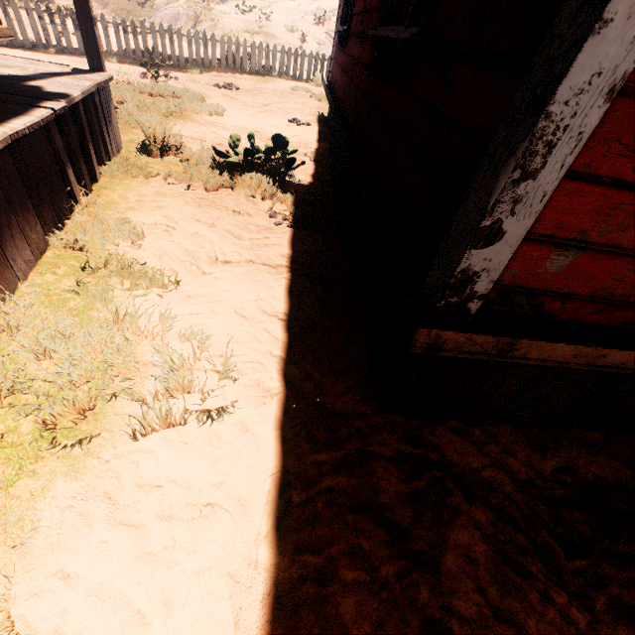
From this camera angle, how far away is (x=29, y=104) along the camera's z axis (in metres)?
2.58

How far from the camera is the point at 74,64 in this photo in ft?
27.2

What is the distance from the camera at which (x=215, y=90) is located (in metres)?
8.86

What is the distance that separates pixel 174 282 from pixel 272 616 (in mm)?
2276

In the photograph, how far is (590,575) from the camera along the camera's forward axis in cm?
159

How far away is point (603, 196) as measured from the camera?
1.02 metres

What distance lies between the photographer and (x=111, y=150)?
4109 millimetres

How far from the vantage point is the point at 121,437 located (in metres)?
1.68

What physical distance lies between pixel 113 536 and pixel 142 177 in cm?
403

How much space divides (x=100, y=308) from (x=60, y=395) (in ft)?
2.59

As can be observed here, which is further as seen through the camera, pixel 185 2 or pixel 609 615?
pixel 185 2

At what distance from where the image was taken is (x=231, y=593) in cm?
132

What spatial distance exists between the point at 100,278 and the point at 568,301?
9.57ft

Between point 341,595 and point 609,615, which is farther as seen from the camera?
point 609,615

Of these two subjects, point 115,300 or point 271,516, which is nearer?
point 271,516

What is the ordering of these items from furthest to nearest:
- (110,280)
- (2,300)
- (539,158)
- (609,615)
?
(110,280), (2,300), (609,615), (539,158)

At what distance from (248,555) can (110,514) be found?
0.65m

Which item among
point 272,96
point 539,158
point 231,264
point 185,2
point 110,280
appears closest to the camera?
point 539,158

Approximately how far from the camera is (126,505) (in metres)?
1.47

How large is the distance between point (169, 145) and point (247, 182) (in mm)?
1436

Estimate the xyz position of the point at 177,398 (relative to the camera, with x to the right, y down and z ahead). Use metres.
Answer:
(-0.84, 0.48, 1.90)

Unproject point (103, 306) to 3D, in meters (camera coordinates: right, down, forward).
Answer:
(-1.55, -0.08, 2.30)

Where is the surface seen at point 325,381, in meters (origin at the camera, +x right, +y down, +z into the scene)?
(0.06, 0.44, 2.18)
